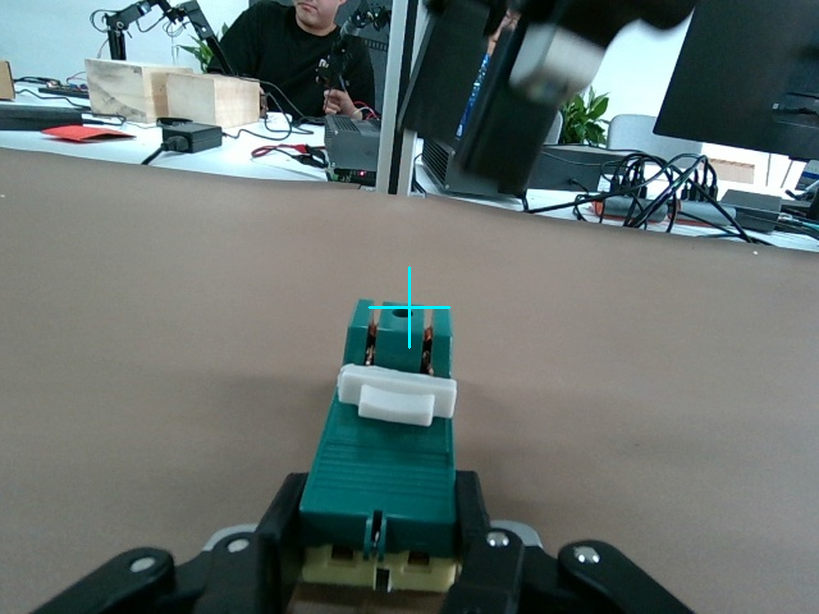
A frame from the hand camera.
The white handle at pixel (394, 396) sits 0.039 m from the gripper's fingertips.
